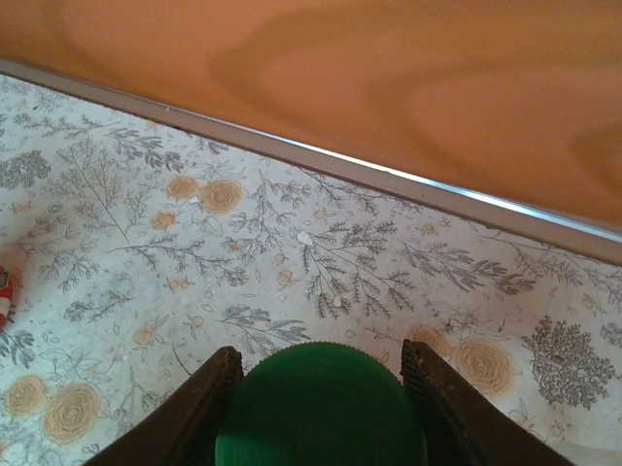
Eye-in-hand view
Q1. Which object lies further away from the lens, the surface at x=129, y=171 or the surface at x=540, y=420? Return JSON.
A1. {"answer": "surface at x=129, y=171"}

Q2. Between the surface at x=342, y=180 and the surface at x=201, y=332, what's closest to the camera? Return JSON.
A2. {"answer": "surface at x=201, y=332"}

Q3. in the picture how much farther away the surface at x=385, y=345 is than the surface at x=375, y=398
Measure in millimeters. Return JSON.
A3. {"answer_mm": 201}

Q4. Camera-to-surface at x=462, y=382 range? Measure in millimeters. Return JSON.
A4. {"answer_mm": 70}

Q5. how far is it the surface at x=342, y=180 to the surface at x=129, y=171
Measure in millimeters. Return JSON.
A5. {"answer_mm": 213}

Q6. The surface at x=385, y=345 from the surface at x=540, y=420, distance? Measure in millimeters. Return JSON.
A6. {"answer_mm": 110}

